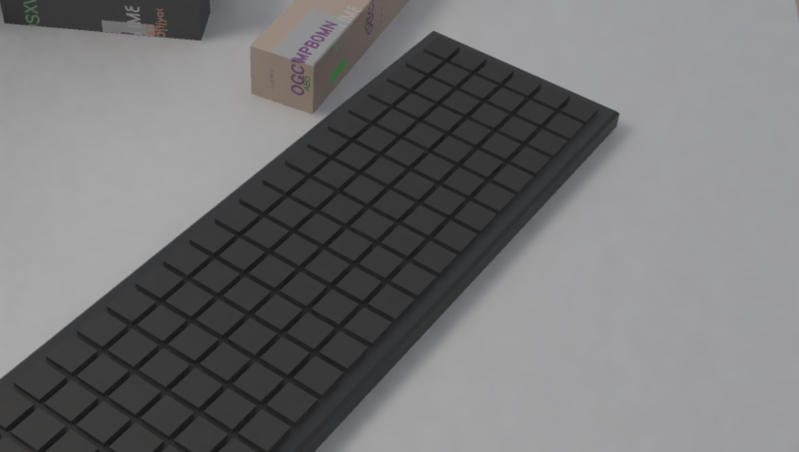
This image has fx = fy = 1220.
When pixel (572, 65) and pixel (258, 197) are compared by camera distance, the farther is pixel (572, 65).
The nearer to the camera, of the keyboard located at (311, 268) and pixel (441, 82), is the keyboard located at (311, 268).
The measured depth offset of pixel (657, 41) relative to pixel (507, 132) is 10 cm.
